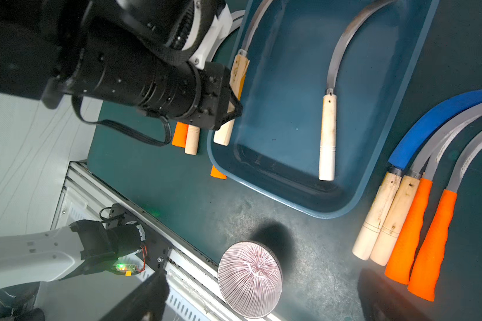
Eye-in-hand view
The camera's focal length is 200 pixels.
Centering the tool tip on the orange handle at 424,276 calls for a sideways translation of 0.229 m right.
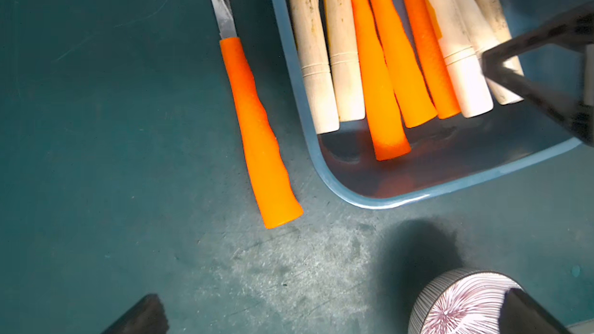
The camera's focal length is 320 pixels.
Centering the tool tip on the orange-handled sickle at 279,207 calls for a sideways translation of 0.033 m left.
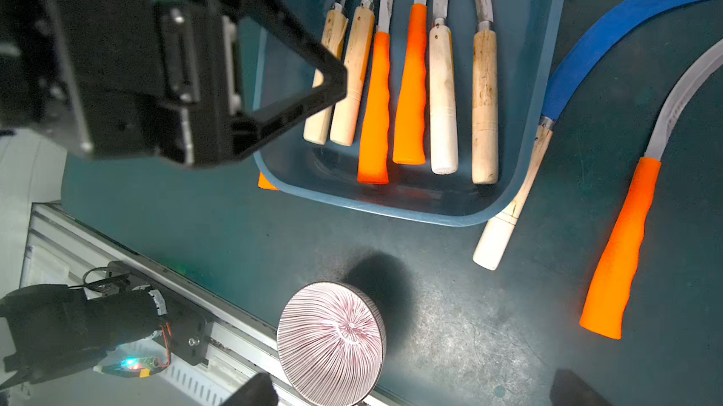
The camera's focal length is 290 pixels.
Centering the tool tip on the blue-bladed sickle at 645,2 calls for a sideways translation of 0.202 m right.
